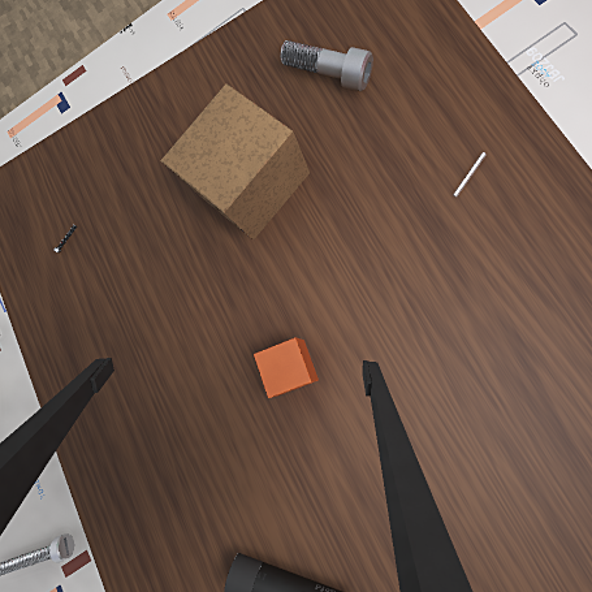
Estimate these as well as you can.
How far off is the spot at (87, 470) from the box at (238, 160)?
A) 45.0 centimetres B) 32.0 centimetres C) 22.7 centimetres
C) 22.7 centimetres
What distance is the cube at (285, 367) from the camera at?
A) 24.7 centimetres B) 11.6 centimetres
A) 24.7 centimetres
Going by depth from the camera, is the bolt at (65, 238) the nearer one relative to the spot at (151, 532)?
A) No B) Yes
A) No
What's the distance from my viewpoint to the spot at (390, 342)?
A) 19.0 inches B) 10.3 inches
B) 10.3 inches
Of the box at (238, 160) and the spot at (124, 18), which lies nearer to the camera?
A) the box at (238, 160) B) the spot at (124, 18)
A) the box at (238, 160)
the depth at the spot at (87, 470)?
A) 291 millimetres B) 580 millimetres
A) 291 millimetres
